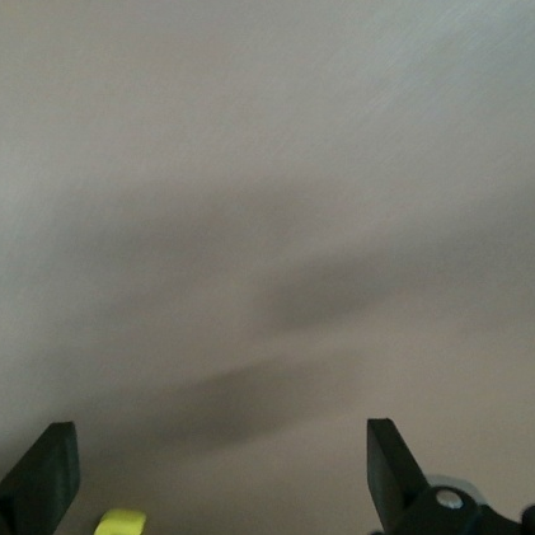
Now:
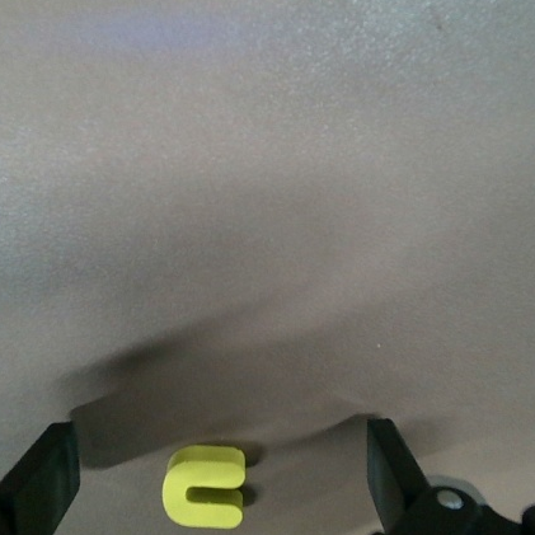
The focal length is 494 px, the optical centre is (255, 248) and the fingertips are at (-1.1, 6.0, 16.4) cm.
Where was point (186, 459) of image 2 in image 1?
[110, 517]
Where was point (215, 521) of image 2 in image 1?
out of view
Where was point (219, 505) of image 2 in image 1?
out of view
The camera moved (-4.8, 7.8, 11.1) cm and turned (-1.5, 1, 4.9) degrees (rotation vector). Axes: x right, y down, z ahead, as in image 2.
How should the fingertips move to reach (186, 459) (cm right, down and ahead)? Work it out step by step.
Same point in image 1: (110, 517)
Lens distortion: too large to triangulate
Estimated depth ≈ 14.5 cm
Right of the camera = (x - centre x) × depth / focal length = (186 - 255) × 14.5 / 494 = -2.0 cm
Down from the camera = (y - centre y) × depth / focal length = (459 - 248) × 14.5 / 494 = 6.2 cm
From the fingertips = (right, down, depth) - fingertips = (-2.0, 6.2, 14.5) - (-1.1, 6.0, 16.4) = (-0.9, 0.2, -1.9) cm
Would closing now pinch that exact spot? yes
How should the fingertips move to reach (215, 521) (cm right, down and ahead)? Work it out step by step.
Same point in image 1: out of view, so can't triangulate
Estimated depth ≈ 14.5 cm
Right of the camera = (x - centre x) × depth / focal length = (215 - 255) × 14.5 / 494 = -1.2 cm
Down from the camera = (y - centre y) × depth / focal length = (521 - 248) × 14.5 / 494 = 8.0 cm
From the fingertips = (right, down, depth) - fingertips = (-1.2, 8.0, 14.5) - (-1.1, 6.0, 16.4) = (-0.1, 2.0, -1.9) cm
Would closing now pinch that exact spot? no
